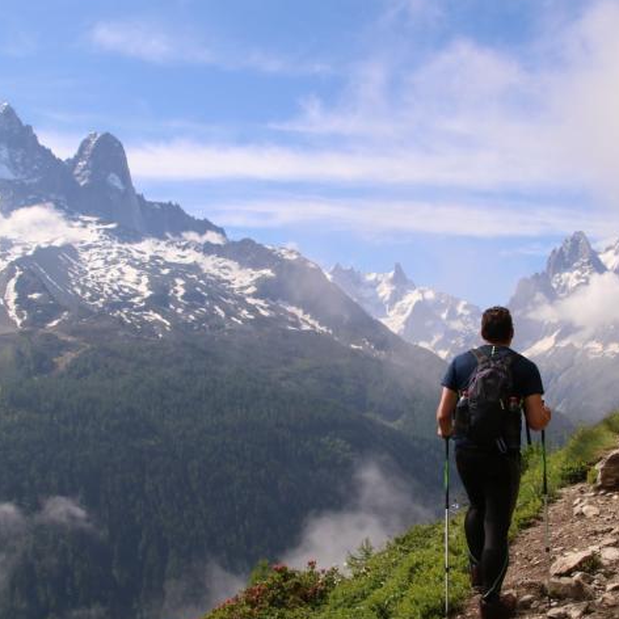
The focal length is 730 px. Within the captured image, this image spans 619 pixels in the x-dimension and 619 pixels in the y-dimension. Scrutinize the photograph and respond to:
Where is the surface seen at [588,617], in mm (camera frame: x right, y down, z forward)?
(3497, 3861, 9104)

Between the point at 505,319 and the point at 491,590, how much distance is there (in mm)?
3509

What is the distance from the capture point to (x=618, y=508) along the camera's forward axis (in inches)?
502

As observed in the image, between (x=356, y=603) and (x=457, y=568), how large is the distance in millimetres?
2672

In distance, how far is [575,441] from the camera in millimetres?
17488

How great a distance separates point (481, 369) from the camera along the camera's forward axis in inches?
373

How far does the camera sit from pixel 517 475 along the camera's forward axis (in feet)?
31.3

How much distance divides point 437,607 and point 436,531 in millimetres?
6271

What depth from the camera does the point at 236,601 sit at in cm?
1600

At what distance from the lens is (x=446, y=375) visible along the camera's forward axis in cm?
964

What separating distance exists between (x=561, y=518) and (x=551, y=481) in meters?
1.80

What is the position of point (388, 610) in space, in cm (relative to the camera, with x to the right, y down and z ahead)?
(126, 479, 1160)

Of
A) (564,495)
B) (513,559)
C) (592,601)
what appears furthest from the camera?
(564,495)

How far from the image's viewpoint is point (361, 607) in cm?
1245

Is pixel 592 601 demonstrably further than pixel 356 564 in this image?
No

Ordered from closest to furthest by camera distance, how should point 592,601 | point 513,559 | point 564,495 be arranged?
point 592,601, point 513,559, point 564,495

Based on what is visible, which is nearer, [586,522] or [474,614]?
[474,614]

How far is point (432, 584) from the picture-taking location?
11537 millimetres

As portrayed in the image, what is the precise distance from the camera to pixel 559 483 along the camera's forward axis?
1501cm

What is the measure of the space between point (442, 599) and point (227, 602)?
676cm

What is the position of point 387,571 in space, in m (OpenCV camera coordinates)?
(1.56, 5.23, 14.58)

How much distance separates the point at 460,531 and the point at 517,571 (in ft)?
11.1

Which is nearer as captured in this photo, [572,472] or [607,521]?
[607,521]
